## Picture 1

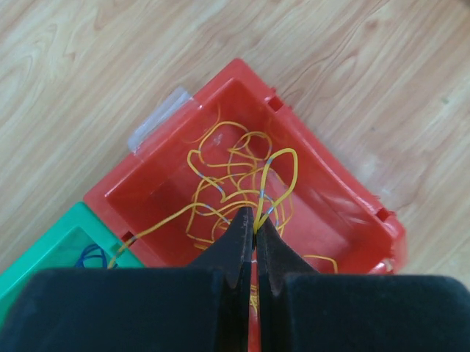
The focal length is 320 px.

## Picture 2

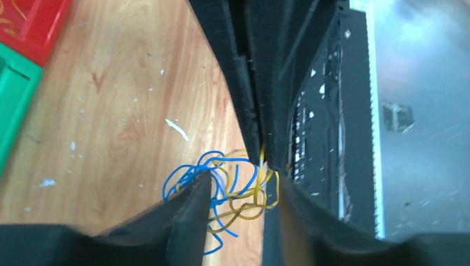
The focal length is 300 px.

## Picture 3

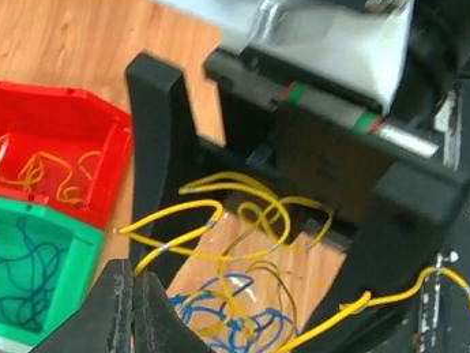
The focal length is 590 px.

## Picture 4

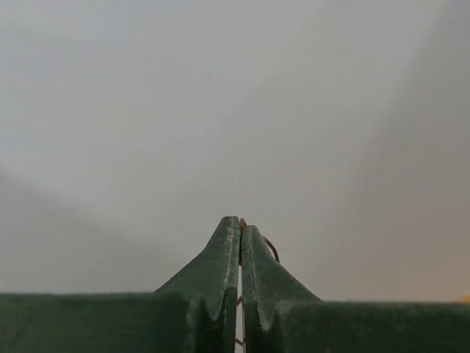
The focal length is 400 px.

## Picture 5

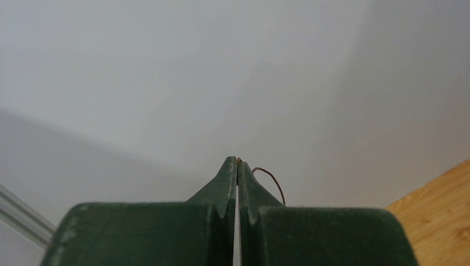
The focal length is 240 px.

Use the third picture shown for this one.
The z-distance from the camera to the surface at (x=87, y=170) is 606mm.
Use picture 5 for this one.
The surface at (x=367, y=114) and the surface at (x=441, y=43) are 211mm apart.
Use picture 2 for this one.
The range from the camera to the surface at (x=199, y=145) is 347mm.
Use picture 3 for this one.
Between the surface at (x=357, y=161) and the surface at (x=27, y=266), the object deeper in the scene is the surface at (x=27, y=266).
